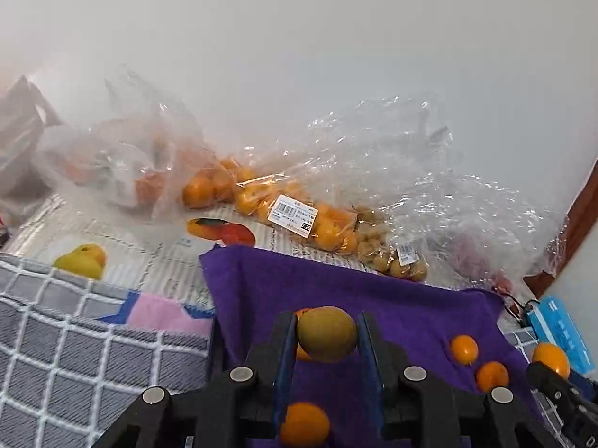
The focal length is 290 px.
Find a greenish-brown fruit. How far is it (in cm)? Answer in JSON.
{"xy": [327, 333], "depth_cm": 10.7}
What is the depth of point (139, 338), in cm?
18.1
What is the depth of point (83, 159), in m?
0.23
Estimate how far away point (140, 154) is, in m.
0.21
